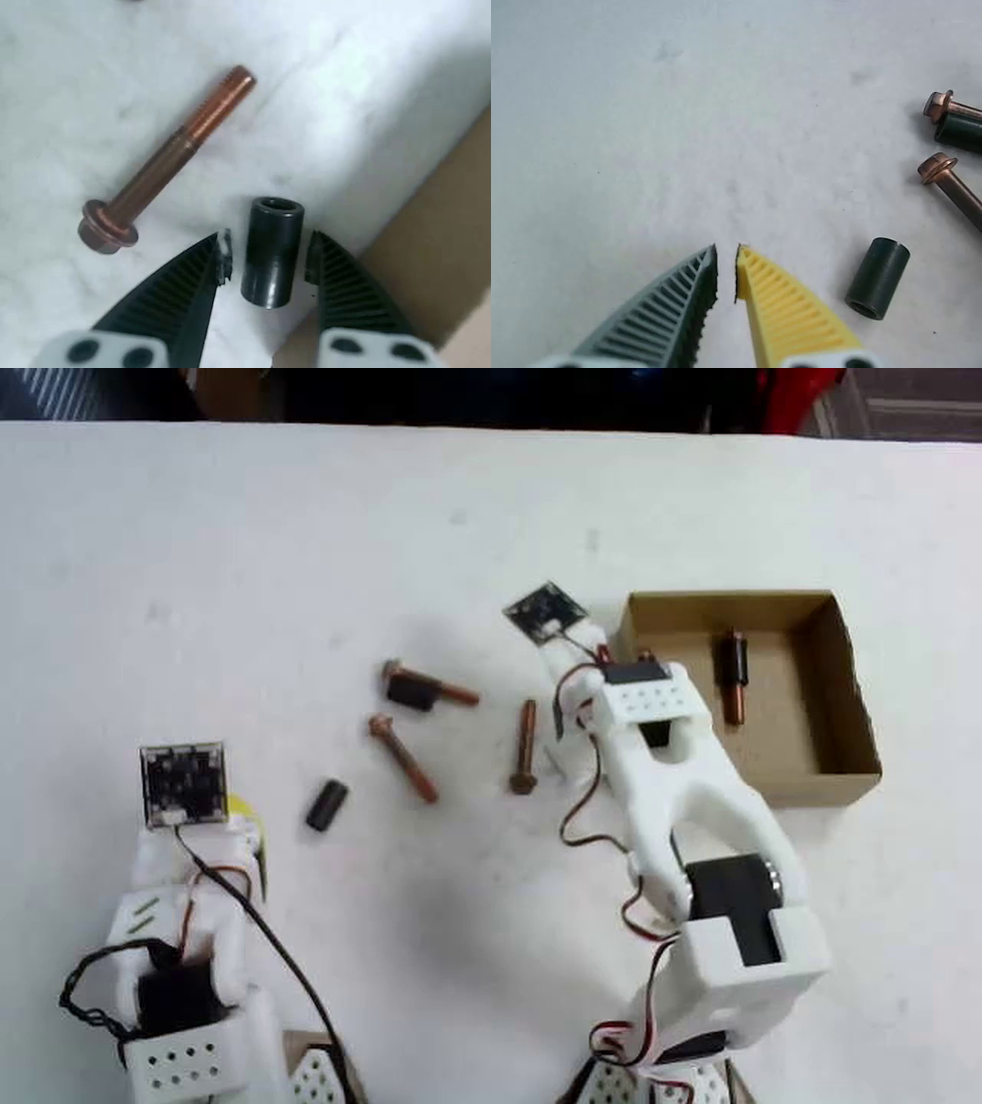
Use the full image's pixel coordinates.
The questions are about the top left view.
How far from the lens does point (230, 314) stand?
134 mm

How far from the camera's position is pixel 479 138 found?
0.369ft

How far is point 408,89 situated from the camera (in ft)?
0.382

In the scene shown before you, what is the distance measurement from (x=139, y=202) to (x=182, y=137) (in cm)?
2.5

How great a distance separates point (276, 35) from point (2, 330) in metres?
0.146

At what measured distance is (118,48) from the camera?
0.356 ft

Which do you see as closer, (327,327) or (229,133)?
(327,327)

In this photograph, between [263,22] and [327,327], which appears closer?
[327,327]

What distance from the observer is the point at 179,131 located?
107mm

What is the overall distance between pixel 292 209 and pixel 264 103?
37 millimetres

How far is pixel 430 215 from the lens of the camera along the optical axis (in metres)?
0.110

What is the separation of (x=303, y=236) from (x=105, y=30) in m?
0.095

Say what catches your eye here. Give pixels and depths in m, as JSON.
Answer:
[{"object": "bare bolt", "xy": [165, 161], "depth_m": 0.108}, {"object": "cardboard box", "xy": [429, 254], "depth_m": 0.100}, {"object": "black sleeve", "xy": [272, 254], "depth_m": 0.116}]

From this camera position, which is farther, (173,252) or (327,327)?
(173,252)

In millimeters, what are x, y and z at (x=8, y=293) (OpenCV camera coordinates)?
(-89, 40, 126)

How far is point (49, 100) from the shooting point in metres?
0.111

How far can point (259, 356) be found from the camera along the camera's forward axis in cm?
13.9

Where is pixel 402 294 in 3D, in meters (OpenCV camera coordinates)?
(0.043, 0.032, 0.100)
